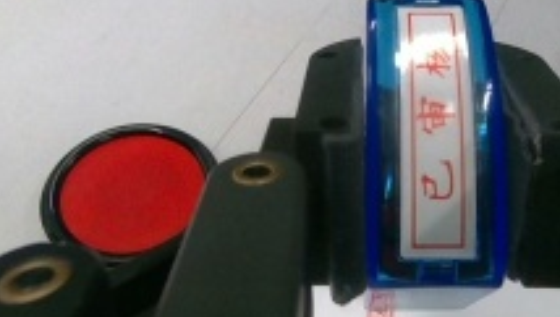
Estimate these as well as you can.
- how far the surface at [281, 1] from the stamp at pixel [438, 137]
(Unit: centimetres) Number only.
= 25.7
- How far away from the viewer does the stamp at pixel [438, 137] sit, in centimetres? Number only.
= 9.1
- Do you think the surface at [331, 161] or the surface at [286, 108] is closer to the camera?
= surface at [331, 161]
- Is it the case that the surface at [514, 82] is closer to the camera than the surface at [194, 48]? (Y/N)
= Y.
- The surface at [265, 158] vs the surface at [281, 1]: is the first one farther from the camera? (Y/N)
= N.
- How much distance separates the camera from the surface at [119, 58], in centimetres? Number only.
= 30.1
